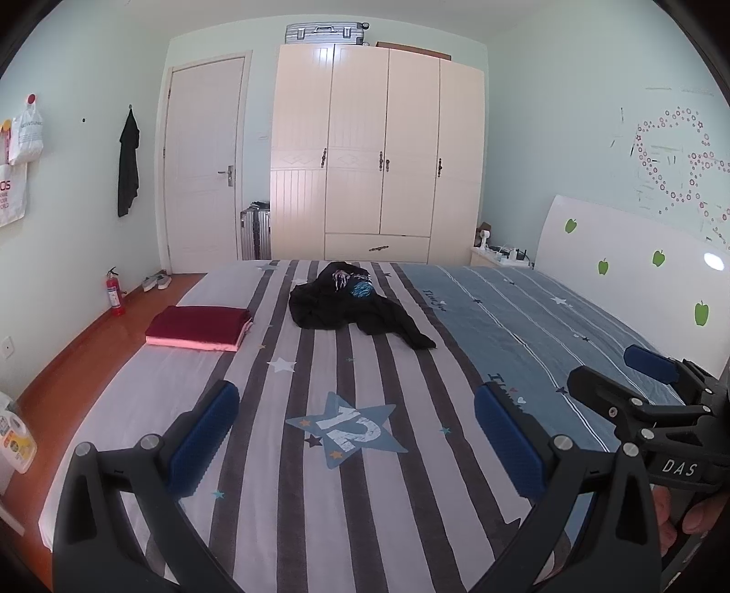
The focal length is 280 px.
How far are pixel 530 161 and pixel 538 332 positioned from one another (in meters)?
1.499

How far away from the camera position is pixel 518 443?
0.070 m

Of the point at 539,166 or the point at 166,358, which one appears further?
the point at 539,166

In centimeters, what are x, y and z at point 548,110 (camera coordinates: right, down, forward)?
(128.9, -131.8, 126.5)

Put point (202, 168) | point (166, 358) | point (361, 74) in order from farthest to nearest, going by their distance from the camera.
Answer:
point (202, 168) > point (361, 74) > point (166, 358)

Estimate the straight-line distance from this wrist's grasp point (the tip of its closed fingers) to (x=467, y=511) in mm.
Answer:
369

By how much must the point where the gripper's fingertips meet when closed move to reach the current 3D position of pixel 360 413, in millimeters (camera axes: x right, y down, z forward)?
(4, 171, 377)

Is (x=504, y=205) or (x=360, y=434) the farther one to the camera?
(x=504, y=205)

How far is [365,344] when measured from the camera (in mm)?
728

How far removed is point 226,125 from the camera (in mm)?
1828

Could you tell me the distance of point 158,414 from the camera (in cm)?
44.0

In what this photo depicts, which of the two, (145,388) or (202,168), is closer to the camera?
(145,388)

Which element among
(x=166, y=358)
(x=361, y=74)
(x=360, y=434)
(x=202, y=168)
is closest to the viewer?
(x=360, y=434)

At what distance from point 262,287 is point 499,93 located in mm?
2474

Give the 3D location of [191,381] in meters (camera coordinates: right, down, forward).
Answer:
(-0.375, 0.172, 0.545)

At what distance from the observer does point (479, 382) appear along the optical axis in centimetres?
59.7

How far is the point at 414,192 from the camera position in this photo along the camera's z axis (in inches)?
72.06

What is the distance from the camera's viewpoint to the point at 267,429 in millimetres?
458

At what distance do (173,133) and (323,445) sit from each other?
2.673 metres

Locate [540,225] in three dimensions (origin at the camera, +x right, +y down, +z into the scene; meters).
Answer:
(1.220, -0.530, 1.575)

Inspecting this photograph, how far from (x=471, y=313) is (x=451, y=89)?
1.708 m

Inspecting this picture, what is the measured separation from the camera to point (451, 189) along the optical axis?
185.0cm

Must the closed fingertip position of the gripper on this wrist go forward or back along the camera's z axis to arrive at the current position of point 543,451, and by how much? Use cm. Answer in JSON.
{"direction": "back", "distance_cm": 7.0}

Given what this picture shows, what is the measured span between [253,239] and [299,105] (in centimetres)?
98.9

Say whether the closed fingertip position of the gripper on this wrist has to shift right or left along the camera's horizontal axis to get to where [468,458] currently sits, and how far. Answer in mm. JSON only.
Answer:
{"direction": "right", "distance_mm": 187}

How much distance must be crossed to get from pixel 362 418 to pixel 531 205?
74.94 inches

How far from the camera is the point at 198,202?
2060mm
